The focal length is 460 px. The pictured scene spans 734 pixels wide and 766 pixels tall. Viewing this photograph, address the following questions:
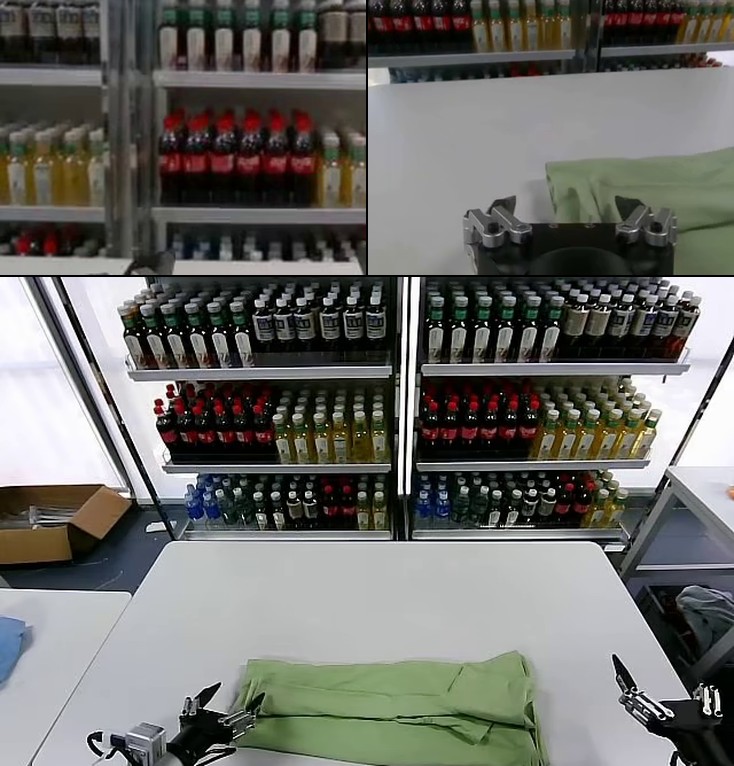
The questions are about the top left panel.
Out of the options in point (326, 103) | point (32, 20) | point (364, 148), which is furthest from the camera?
point (326, 103)

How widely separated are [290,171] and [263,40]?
35.8 centimetres

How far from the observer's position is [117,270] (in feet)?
2.190

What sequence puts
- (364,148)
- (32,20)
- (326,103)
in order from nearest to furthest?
(364,148) → (32,20) → (326,103)

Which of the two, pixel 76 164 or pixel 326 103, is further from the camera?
pixel 326 103

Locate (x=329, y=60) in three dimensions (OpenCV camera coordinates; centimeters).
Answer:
(39.0, -20.6, 118.2)

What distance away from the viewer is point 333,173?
1.158m

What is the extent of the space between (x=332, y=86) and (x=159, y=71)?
44.7cm

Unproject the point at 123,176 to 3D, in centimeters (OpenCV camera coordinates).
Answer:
(-13.8, 9.4, 114.0)

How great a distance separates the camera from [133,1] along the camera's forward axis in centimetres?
111.5

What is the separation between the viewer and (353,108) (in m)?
1.451

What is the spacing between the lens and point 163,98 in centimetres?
140.1

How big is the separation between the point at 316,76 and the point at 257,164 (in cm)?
27.3

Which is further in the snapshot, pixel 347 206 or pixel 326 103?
pixel 326 103

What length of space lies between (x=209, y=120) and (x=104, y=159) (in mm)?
305

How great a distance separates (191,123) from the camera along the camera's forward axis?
125.7cm

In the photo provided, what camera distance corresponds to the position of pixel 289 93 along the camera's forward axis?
145.0 cm

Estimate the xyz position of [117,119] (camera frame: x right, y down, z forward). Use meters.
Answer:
(-0.148, -0.041, 1.127)

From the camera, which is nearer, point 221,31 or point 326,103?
point 221,31

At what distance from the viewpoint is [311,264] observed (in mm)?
659

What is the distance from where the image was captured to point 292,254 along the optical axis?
1.266m

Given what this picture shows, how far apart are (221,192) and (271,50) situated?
1.312 ft

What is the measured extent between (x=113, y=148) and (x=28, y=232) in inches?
17.78
